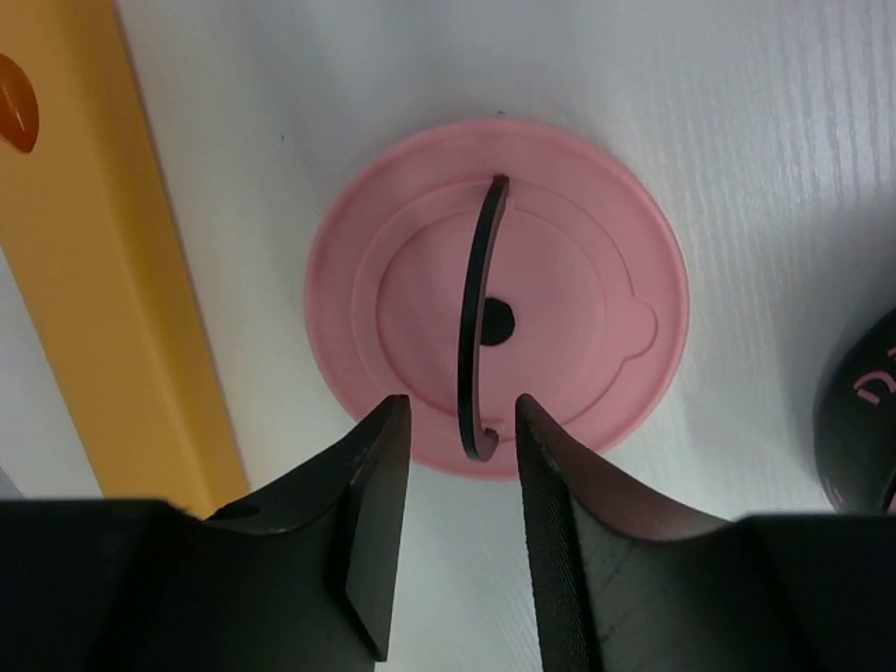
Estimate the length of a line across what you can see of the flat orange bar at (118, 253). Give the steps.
True size ≈ 5.3 cm
Opposite edges: (17, 281), (178, 237)
Size in pixels = √((178 - 17)² + (281 - 237)²) = 167 px
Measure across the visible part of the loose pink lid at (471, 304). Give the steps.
True size ≈ 11.9 cm
Opposite edges: (313, 353), (675, 242)
Size in pixels = √((675 - 313)² + (353 - 242)²) = 379 px
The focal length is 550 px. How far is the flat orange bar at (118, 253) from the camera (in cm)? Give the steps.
Distance = focal length × true size / size in pixels = 550 × 5.3 / 167 = 17.5 cm
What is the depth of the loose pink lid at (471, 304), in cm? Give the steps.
Distance = focal length × true size / size in pixels = 550 × 11.9 / 379 = 17.3 cm
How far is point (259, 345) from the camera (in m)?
0.21
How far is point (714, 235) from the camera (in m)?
0.17
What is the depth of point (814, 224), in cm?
16.6
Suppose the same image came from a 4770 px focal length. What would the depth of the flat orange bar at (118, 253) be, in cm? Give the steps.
Distance = focal length × true size / size in pixels = 4770 × 5.3 / 167 = 151.4 cm
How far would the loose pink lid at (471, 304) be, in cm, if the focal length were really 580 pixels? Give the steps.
Distance = focal length × true size / size in pixels = 580 × 11.9 / 379 = 18.2 cm
